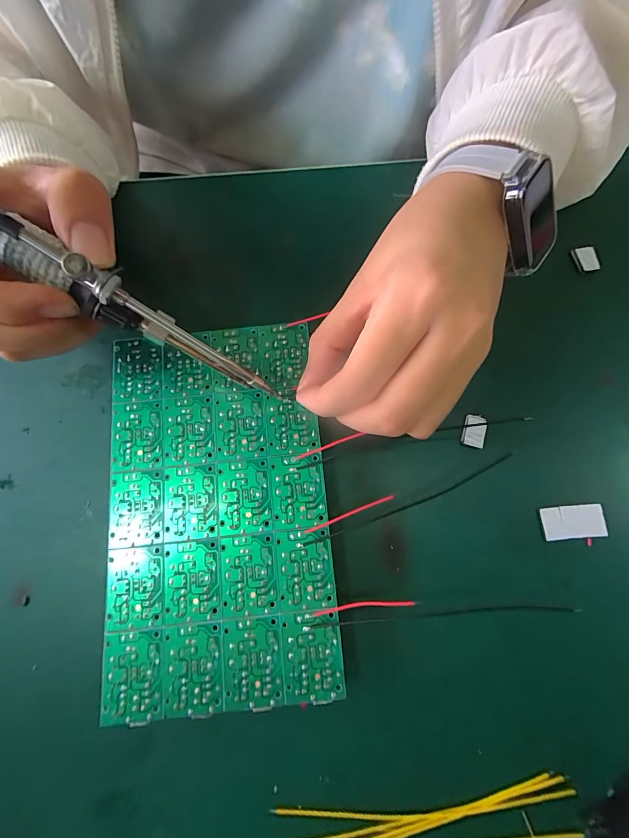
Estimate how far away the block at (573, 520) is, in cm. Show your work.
Opposite edges: (541, 526), (605, 521)
Physical span ≈ 3.2 cm
Apparent span = sqrt((605 - 541)^2 + (526 - 521)^2) = 64 px
Focal length ≈ 360 px
Depth = focal length * physical span / apparent span = 360 * 3.2 / 64 = 18.0 cm
